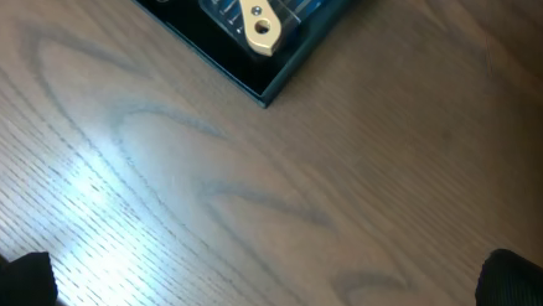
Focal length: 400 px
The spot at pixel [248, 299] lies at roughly 13.4 in from the camera.
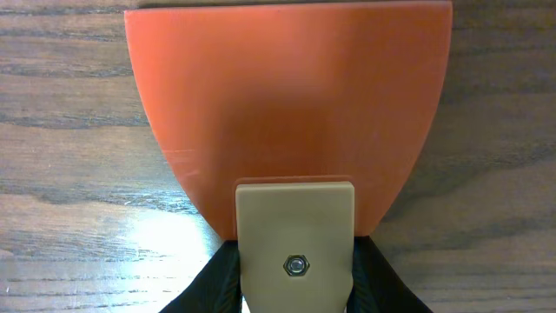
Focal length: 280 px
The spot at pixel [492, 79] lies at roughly 3.6 in from the camera.
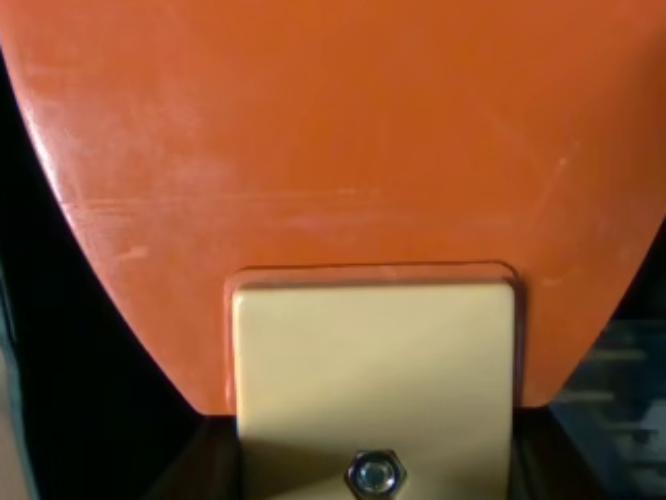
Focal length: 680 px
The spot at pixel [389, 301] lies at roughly 3.1 in from the camera.
